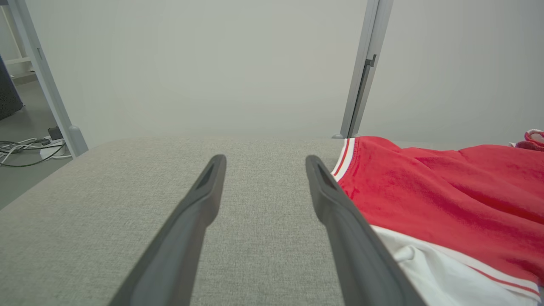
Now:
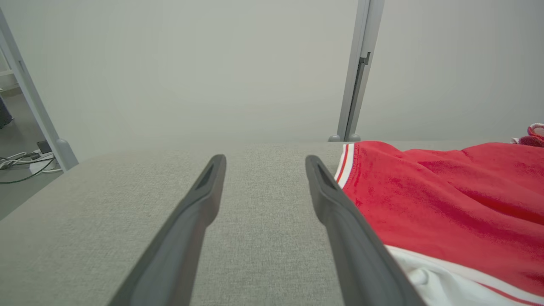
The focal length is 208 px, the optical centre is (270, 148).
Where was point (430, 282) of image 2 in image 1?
[416, 258]
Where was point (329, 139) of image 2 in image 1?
[332, 137]
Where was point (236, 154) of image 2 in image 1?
[242, 144]
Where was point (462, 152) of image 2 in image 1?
[458, 152]
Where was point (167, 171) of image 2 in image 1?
[179, 156]
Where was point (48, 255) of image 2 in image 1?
[70, 223]
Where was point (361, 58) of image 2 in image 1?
[367, 60]
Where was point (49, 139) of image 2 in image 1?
[61, 126]
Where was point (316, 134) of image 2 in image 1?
[320, 132]
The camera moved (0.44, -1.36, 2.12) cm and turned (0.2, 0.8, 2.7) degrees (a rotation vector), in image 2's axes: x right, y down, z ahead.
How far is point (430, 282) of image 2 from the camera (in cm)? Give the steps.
In image 1: (416, 258)
Lens distortion: too large to triangulate
Depth ≈ 15.2 cm
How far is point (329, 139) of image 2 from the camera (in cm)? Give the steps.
In image 1: (332, 137)
Lens distortion: small
With the camera's turn undone = (332, 137) rotated by (-0.2, -0.8, -2.7) degrees = (328, 135)
Shift in y = 135 - 139 = -4 px, too small to triangulate
Depth ≈ 70.4 cm
